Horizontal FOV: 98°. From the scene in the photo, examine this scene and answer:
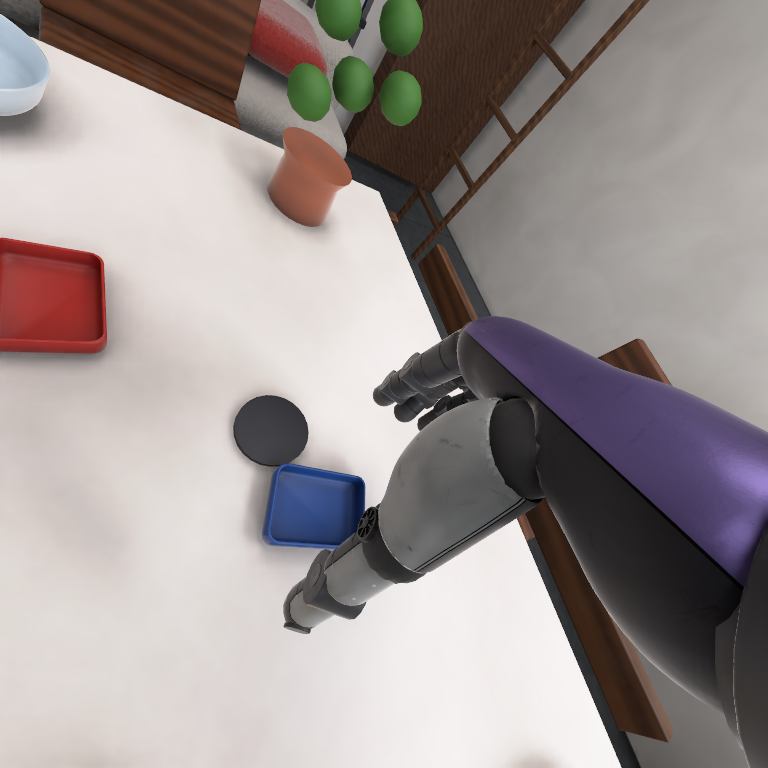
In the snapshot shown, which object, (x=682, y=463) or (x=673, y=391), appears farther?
(x=673, y=391)

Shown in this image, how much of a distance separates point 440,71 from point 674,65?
4.174 feet

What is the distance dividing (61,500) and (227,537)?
5.18 inches

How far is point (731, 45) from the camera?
161.9 cm

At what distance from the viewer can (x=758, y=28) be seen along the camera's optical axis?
61.11 inches

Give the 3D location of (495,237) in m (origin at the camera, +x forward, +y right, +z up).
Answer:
(2.612, 0.877, 1.152)

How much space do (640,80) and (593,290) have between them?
45.83 inches

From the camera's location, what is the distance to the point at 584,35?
210.1cm

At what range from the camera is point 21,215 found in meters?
0.341

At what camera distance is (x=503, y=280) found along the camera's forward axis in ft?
8.433

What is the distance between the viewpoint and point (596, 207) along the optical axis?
207.7 cm

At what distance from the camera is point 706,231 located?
1.704 m

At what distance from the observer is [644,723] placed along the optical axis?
2.040 feet

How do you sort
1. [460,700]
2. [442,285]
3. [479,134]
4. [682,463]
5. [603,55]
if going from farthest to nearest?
[479,134]
[603,55]
[442,285]
[460,700]
[682,463]

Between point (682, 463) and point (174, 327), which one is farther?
point (174, 327)

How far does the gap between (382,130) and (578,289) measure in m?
1.735

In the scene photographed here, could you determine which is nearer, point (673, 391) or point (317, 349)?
point (673, 391)

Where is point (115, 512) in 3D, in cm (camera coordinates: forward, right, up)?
(28.1, -22.7, -10.9)

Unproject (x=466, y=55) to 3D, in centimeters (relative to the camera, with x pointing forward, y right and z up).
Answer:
(207.1, 51.4, 204.8)

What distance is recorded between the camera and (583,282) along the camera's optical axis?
84.43 inches

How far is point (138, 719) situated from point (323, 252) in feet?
1.969

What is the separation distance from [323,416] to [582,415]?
37.1 cm

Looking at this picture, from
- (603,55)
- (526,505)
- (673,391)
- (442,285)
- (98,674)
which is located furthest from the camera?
(603,55)
